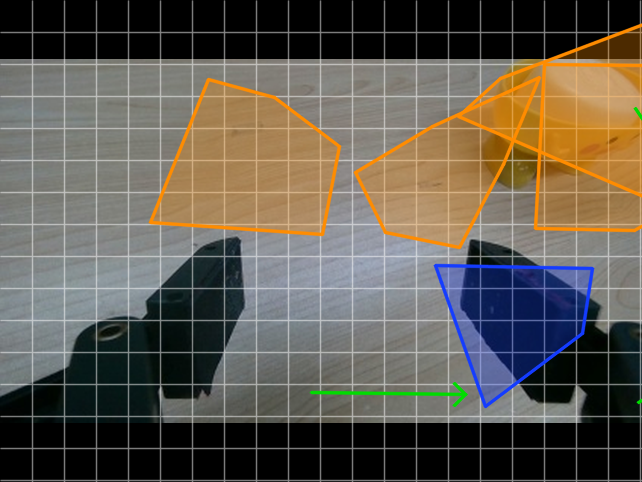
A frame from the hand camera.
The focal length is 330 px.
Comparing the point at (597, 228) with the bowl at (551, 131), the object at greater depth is the point at (597, 228).
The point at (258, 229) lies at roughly 177 mm from the camera.
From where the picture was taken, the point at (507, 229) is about 206 mm away.
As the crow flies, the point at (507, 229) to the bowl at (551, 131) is 60 mm.
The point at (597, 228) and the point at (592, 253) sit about 26 mm from each other.
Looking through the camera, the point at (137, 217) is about 169 mm away.
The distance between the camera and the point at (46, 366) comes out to 128 mm.
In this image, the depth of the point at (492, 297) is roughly 85 mm.
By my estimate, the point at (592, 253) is 206 mm from the camera.
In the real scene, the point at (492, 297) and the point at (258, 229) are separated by 123 mm, point to point.
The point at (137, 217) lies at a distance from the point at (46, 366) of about 75 mm.
